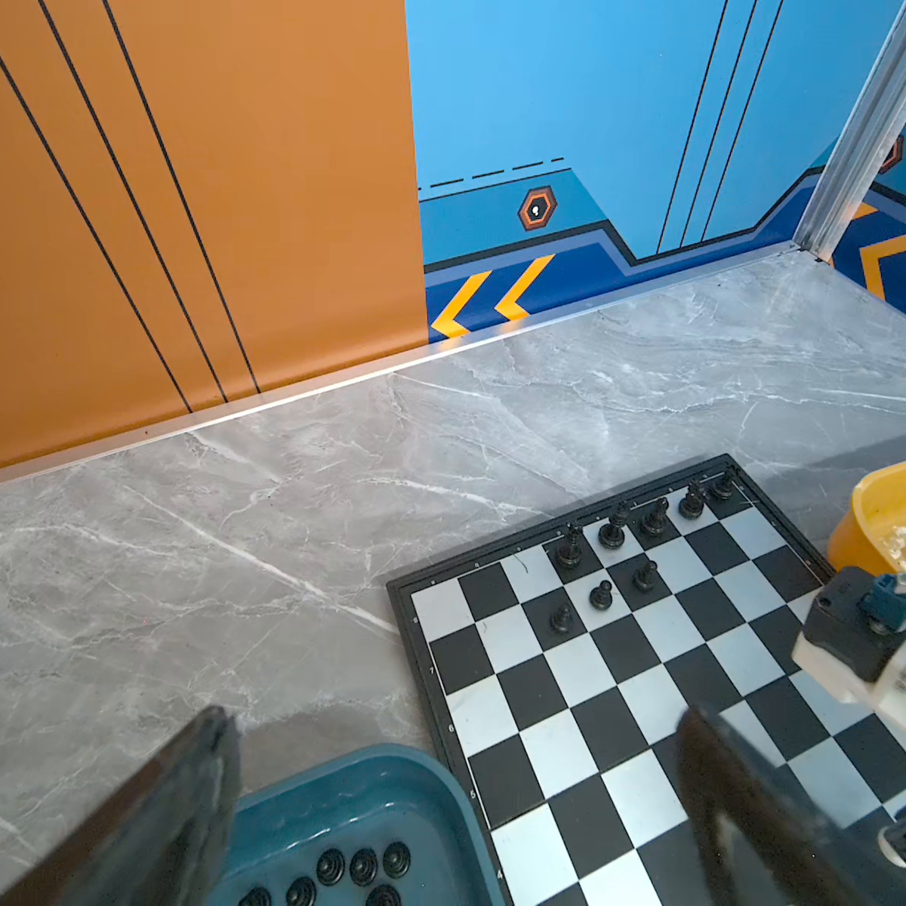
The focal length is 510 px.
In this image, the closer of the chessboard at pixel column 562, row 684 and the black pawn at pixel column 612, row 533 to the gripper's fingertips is the chessboard.
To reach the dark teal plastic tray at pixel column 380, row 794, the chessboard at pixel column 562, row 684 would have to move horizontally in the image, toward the left.
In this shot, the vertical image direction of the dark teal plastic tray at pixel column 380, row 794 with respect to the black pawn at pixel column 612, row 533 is down.
